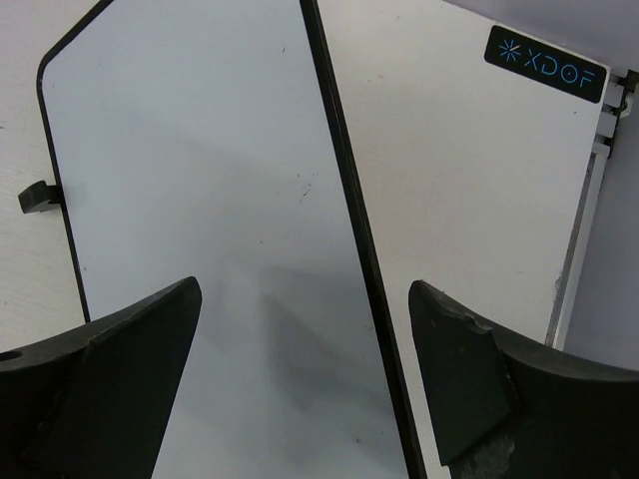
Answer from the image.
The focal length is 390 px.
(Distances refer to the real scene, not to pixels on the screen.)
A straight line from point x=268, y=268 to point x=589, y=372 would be 4.8 inches long.
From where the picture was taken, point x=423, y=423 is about 11.8 inches away.
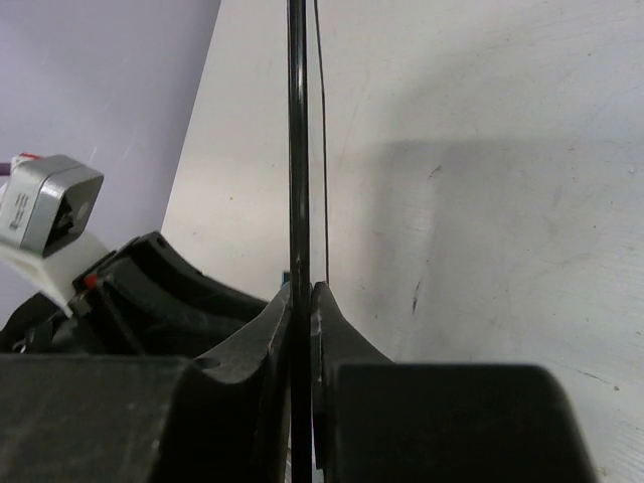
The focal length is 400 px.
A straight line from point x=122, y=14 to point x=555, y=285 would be 32.7 inches long.
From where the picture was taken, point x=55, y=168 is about 7.4 inches away.
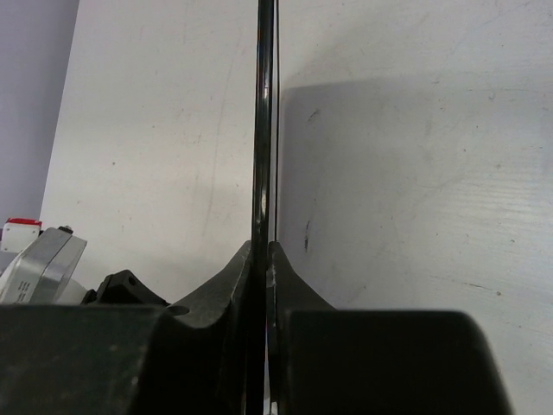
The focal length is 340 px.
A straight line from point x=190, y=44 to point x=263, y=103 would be 15.3 inches long.
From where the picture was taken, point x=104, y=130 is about 21.7 inches away.
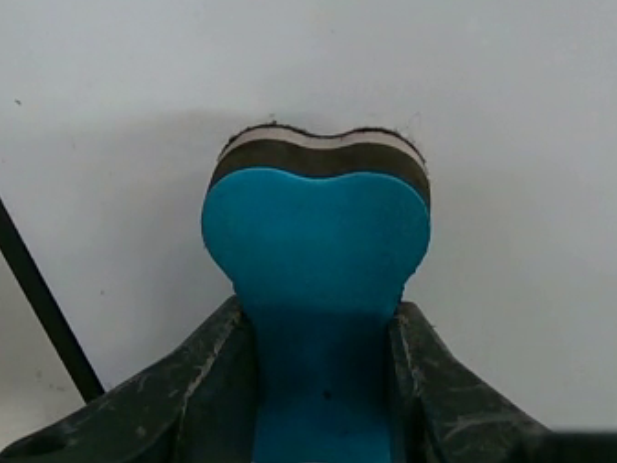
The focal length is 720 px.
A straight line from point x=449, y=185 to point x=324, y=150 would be 1.5 inches long.
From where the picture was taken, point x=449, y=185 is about 5.8 inches away.
